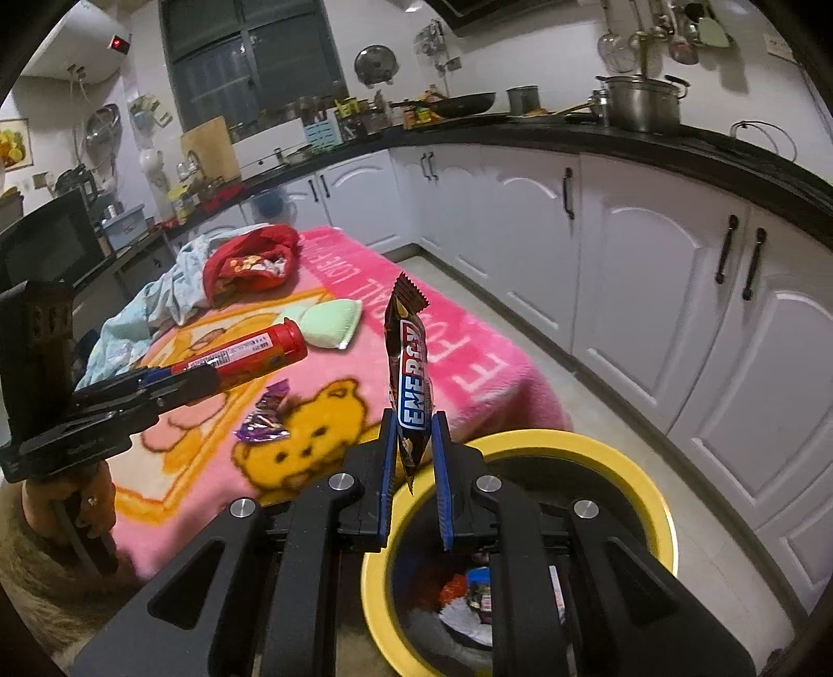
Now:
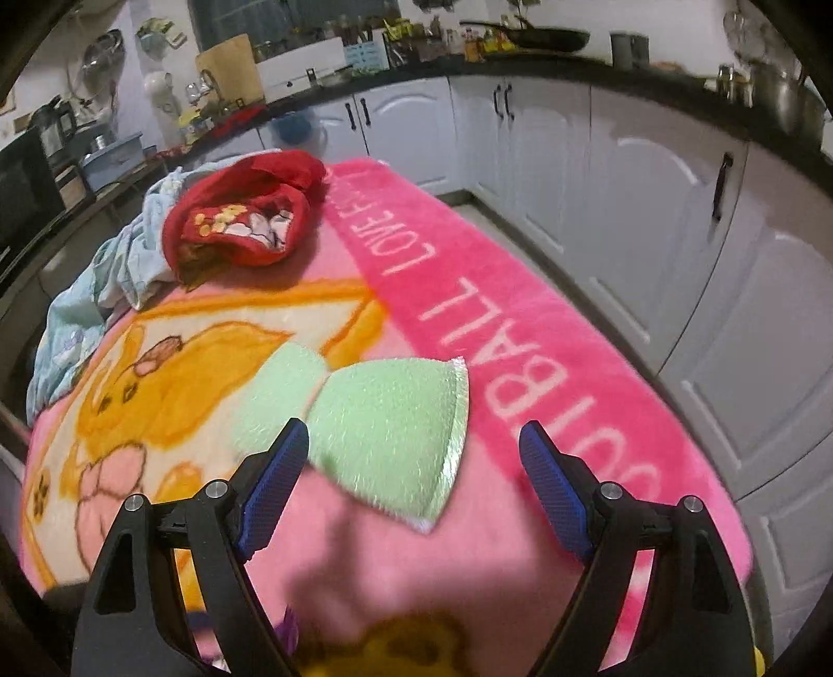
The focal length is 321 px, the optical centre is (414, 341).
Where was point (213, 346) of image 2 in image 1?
[246, 326]
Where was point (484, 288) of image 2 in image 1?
[379, 280]
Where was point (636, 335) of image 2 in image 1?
[548, 326]
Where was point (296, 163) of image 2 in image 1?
[284, 232]
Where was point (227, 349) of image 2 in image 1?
[255, 325]
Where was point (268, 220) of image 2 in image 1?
[273, 263]
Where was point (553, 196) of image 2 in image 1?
[472, 235]
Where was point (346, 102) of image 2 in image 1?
[309, 178]
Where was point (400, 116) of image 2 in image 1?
[353, 187]
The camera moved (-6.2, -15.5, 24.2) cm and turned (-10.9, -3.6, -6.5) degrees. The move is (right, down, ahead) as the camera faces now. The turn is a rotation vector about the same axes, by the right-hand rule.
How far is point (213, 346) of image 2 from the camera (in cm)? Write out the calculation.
In image 1: (246, 326)
Lens distortion: too large to triangulate
Depth by eye ≈ 24.9 cm
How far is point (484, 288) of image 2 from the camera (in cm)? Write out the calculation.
In image 1: (379, 280)
Lens distortion: small
Without the rotation = (379, 280) rotated by (10.9, 3.6, 6.5) degrees = (409, 211)
Shift in y = 211 - 288 = -77 px
Pixels from centre = 211 - 341 = -130 px
Depth = (focal length * move down - pixels from centre * move ahead) / shift = (321 * (-15.5) - (-130) * 24.2) / (-77) = (-4975.5 - (-3146)) / (-77) = -1829.5 / (-77) = 23.8 cm
